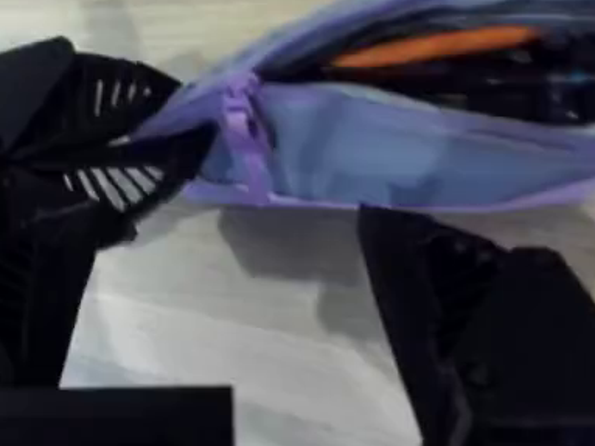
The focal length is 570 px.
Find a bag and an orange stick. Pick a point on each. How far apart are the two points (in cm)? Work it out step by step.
Bag: pixel (460, 129), depth: about 19.7 cm
Orange stick: pixel (463, 42), depth: about 21.9 cm
Difference in the image plane: about 3.7 cm
Depth difference = 21.9 - 19.7 = 2.2 cm
Total distance = sqrt(difference in the image plane^2 + depth difference^2) = sqrt(3.7^2 + 2.2^2) = 4.3 cm
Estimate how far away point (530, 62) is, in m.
0.234
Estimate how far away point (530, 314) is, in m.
0.119
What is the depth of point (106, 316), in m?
0.373
